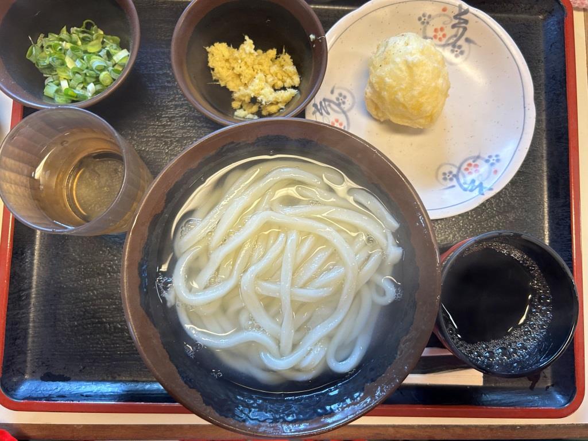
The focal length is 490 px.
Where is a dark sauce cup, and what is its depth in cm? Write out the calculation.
Pixel: (506, 304)
Edge pixels: (471, 238), (541, 370)
Size in pixels = √((541 - 471)² + (370 - 238)²) = 149 px
Physical size ≈ 8.2 cm
Distance from the camera = focal length · physical size / size in pixels = 490 · 8.2 / 149 = 27.0 cm
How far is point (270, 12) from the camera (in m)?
0.29
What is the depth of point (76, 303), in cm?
29.4
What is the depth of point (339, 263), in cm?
26.4
